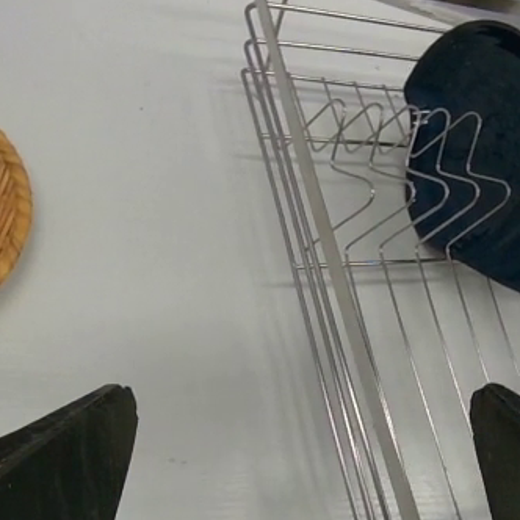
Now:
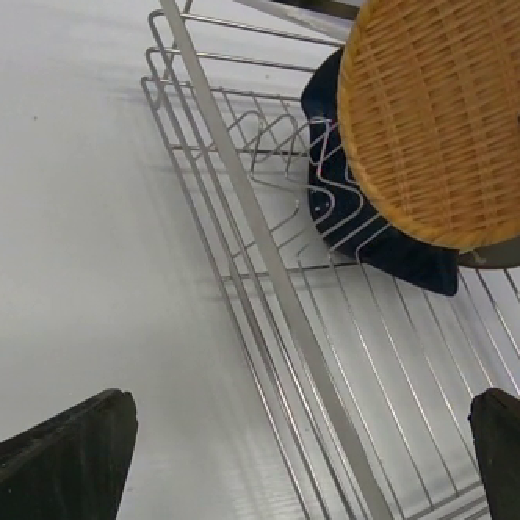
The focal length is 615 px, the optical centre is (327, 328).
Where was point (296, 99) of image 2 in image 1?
[400, 89]
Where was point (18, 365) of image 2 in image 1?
[93, 338]
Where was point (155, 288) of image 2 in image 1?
[232, 275]
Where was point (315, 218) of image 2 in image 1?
[410, 211]
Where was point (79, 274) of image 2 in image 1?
[160, 257]
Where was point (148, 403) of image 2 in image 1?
[210, 385]
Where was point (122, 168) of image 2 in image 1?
[215, 157]
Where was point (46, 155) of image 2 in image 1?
[144, 144]
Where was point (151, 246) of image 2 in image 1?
[233, 234]
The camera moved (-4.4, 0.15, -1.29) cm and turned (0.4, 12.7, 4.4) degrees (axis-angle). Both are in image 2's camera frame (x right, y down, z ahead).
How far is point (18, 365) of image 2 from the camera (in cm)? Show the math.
In image 1: (93, 338)
Lens distortion: small
Corrected for the turn = (93, 338) rotated by (-0.4, -12.7, -4.4) degrees = (-79, 370)
Parallax in x = -79 - 18 = -97 px
Pixels from centre = -79 - 327 = -406 px
Depth = (focal length × move right - pixels from centre × move ahead) / parallax = (615 × (-4.4) - (-406) × (-1.29)) / (-97) = (-2706 - 523.74) / (-97) = -3229.74 / (-97) = 33.3 cm
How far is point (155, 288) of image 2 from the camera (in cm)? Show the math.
In image 1: (232, 275)
Lens distortion: small
Corrected for the turn = (232, 275) rotated by (-0.4, -12.7, -4.4) degrees = (81, 290)
Parallax in x = 81 - 155 = -74 px
Pixels from centre = 81 - 327 = -246 px
Depth = (focal length × move right - pixels from centre × move ahead) / parallax = (615 × (-4.4) - (-246) × (-1.29)) / (-74) = (-2706 - 317.34) / (-74) = -3023.34 / (-74) = 40.9 cm
